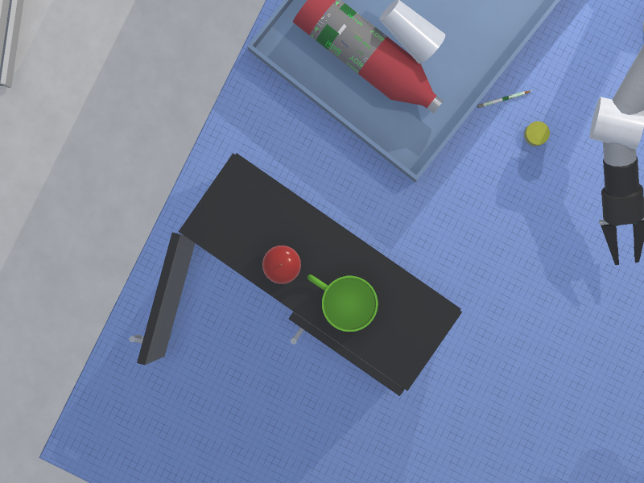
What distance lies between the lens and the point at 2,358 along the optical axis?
4824 mm

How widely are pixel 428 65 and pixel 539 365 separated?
601mm

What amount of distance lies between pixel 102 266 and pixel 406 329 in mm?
1476

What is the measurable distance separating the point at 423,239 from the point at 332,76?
351mm

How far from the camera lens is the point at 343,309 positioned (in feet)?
11.484

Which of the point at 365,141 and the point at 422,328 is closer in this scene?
the point at 422,328

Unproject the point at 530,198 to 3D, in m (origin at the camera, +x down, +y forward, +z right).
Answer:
(-0.081, 3.948, 0.391)

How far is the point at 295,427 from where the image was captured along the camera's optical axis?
3.939 meters

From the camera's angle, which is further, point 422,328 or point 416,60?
point 416,60

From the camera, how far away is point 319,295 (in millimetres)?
3505

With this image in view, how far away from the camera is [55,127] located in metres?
4.835

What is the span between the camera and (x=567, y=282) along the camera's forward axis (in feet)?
12.942

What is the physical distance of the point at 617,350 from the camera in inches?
155.19

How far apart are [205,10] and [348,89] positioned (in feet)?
3.208

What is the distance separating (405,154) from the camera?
3947mm

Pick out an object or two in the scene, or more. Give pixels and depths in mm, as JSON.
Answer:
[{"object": "cylinder", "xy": [536, 134], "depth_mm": 3907}, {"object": "mug", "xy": [348, 303], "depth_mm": 3501}]

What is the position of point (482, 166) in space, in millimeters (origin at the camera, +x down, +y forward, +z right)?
(-141, 3949, 302)
